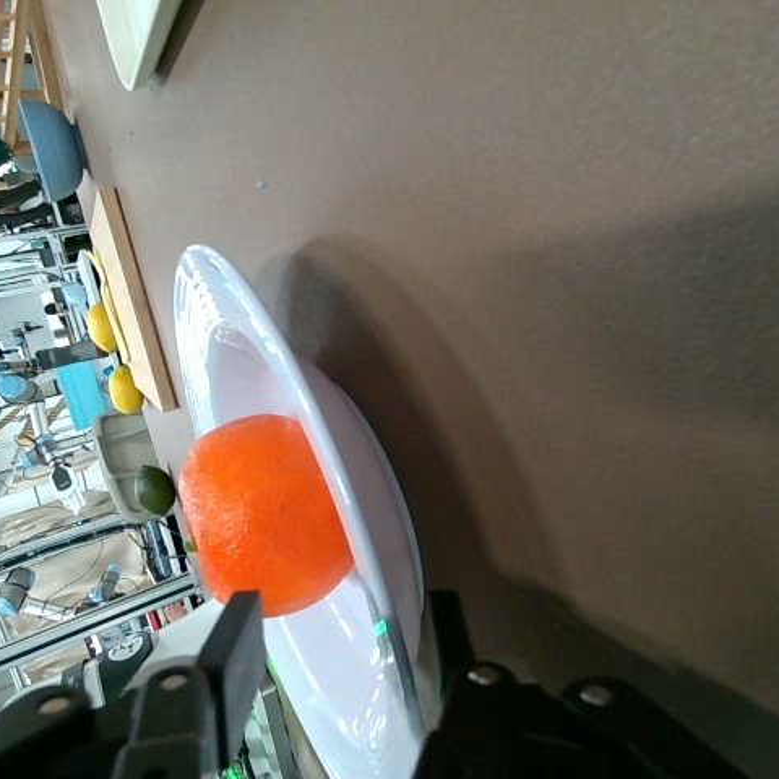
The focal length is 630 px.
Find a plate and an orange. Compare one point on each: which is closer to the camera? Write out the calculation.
Plate: pixel (343, 649), depth ~ 26.3 cm
Orange: pixel (263, 523), depth ~ 20.1 cm
Compare the depths: 20.1 < 26.3
Answer: orange
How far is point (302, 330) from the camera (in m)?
0.245
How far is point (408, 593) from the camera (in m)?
0.176
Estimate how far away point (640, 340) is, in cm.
10.2
